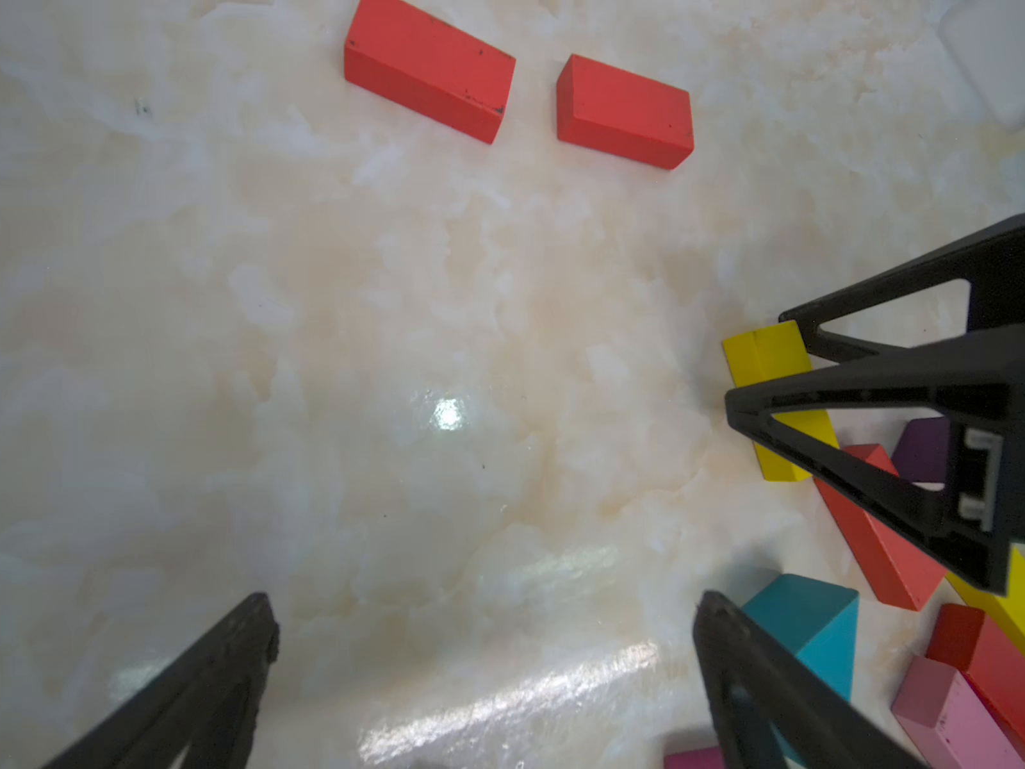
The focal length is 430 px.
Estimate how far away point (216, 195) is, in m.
0.140
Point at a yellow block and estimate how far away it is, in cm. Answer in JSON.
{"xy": [764, 354], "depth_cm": 17.4}
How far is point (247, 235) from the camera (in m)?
0.141
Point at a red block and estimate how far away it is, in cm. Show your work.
Position in the image: (410, 57)
Endpoints: (350, 29), (506, 100)
Apparent size = √((506 − 350)² + (100 − 29)²) = 171 px
Physical size ≈ 5.9 cm
Depth = focal length × physical size ÷ apparent size = 430 × 5.9 ÷ 171 = 14.8 cm
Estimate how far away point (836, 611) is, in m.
0.148
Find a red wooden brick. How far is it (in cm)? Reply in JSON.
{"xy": [969, 642], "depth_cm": 18.5}
